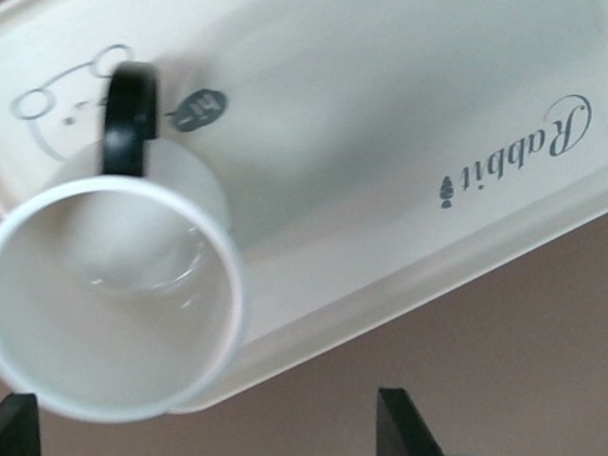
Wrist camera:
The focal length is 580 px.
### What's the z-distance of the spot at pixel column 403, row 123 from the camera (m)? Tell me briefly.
Close to 0.283 m.

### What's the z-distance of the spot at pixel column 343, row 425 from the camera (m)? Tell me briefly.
Close to 0.345 m.

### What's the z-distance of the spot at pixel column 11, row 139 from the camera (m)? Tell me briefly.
Close to 0.250 m.

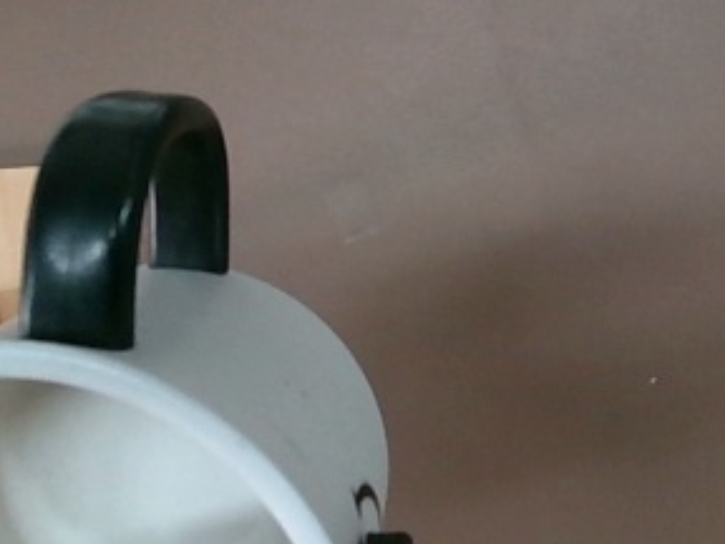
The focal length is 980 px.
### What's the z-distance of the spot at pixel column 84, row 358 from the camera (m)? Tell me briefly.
Close to 0.134 m.

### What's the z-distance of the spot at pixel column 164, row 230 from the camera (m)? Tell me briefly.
Close to 0.188 m.

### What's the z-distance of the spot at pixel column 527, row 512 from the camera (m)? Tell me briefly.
Close to 0.509 m.

